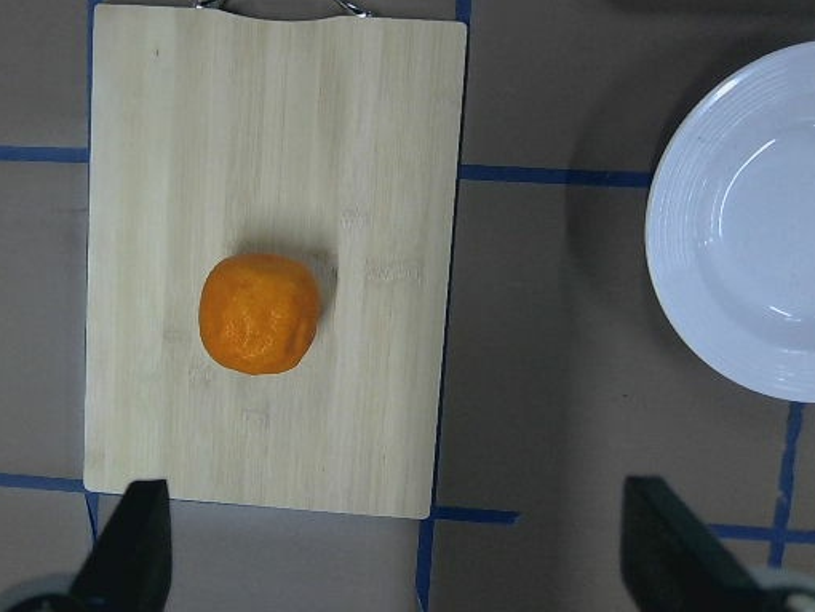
Jaw opening for the orange? Round it. Say it as you would aloud.
eight centimetres
distance from camera to the orange? Round it. Say it as you would aloud.
forty-three centimetres
